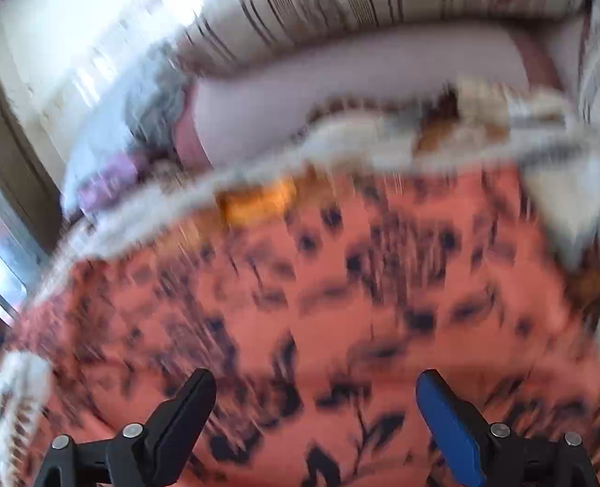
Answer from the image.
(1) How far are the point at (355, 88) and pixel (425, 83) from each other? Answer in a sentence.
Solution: My estimate is 0.109 m.
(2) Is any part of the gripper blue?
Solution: Yes, the right finger's inner side.
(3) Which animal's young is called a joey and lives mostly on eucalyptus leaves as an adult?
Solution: The koala.
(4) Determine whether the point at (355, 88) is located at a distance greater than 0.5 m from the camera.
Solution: no
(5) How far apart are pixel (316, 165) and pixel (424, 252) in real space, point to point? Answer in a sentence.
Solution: It's about 0.196 m.
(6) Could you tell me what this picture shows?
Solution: A blurry view from a gripper with two dark fingers, facing a spread-out reddish-orange cloth with a dark floral pattern, with cushions or bedding and other fabrics behind it.
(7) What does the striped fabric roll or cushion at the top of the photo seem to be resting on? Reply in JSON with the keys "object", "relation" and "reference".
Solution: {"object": "striped fabric roll or cushion", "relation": "on", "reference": "pale pinkish-mauve cushion or bedding"}
